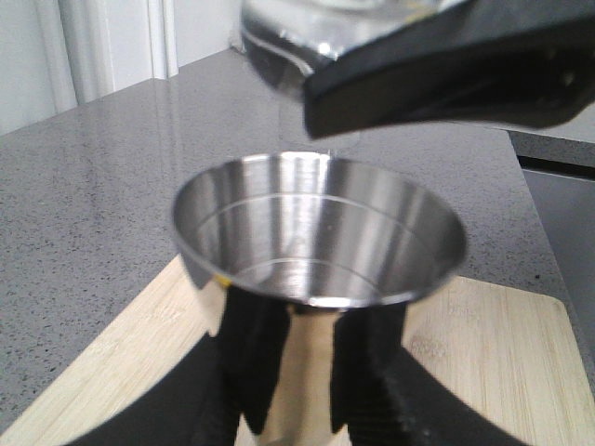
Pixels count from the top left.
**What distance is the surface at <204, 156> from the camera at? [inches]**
22.0 inches

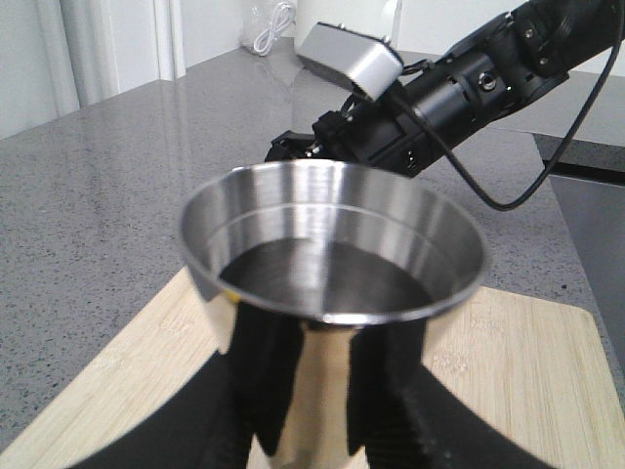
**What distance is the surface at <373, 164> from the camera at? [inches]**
12.0 inches

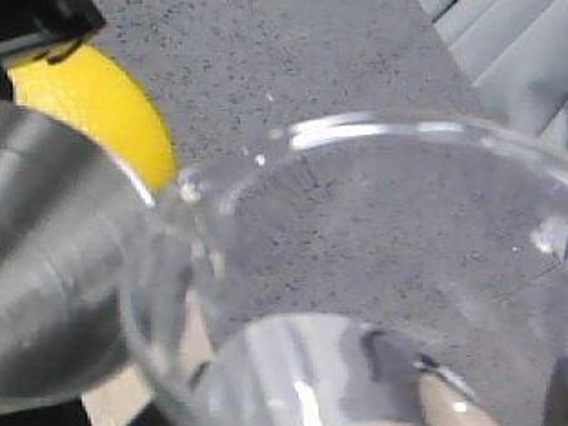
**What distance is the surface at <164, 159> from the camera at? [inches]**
12.0 inches

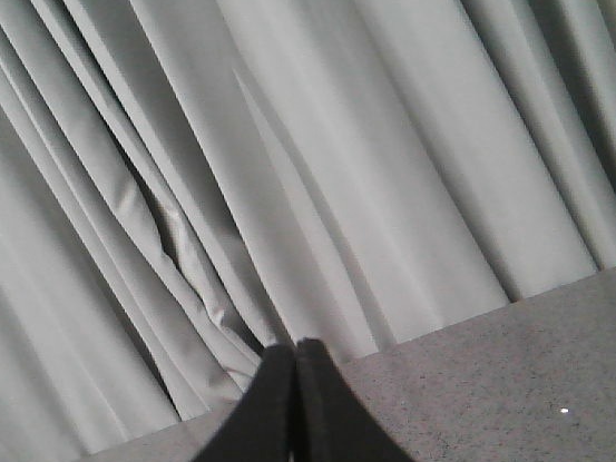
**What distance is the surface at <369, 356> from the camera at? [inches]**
29.8 inches

